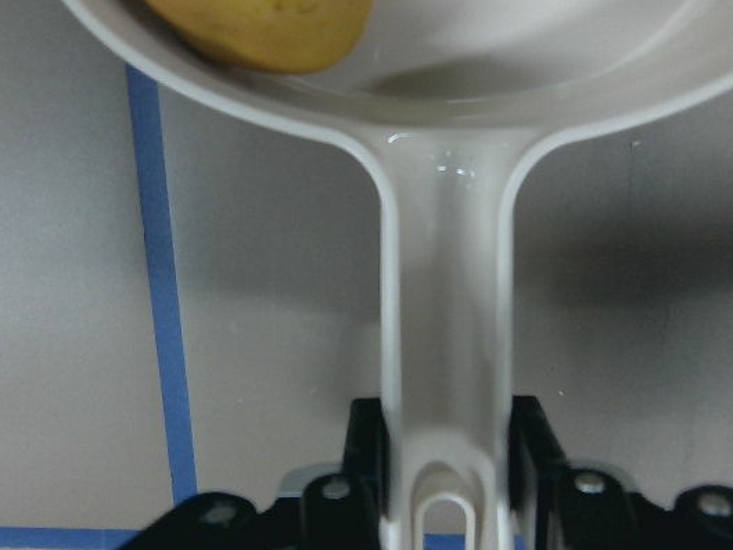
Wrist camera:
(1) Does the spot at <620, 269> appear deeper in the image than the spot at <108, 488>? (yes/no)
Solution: No.
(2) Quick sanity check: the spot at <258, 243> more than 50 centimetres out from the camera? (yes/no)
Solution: No.
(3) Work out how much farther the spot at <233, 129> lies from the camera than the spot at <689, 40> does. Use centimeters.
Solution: 3.2 centimetres.
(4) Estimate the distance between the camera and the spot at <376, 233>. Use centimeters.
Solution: 21.9 centimetres.
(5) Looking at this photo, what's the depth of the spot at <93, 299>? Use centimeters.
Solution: 23.3 centimetres.
